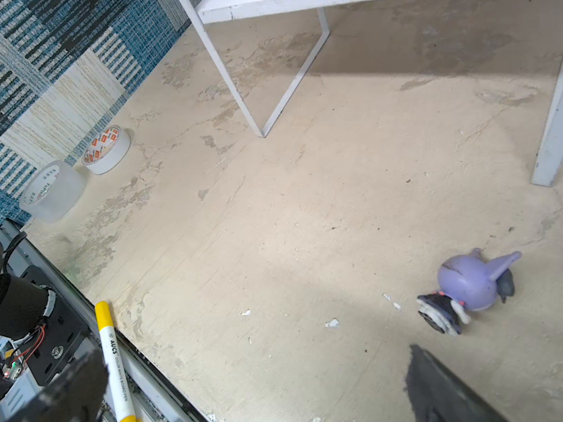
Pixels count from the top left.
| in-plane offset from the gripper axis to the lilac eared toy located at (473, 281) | 13.8cm to the right, then 4.4cm down. |
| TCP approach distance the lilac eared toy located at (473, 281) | 8.7cm. |
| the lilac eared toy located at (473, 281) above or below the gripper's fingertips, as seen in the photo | Above. |
